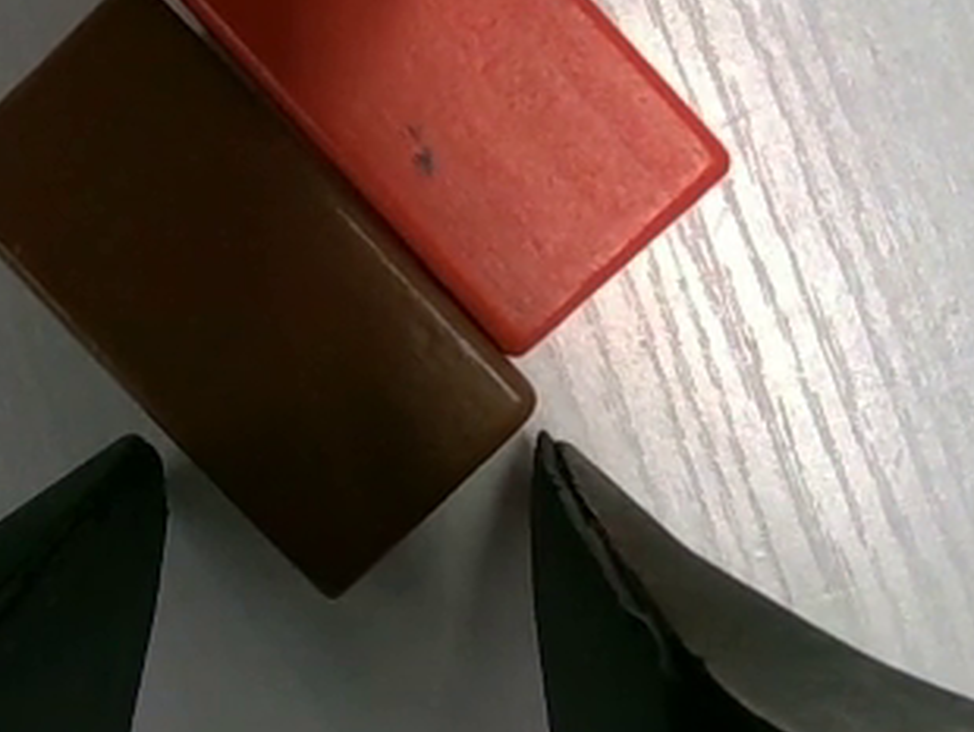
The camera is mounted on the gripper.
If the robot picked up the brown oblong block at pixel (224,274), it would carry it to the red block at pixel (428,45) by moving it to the right in the frame.
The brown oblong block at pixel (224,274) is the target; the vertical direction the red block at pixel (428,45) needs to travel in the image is down.
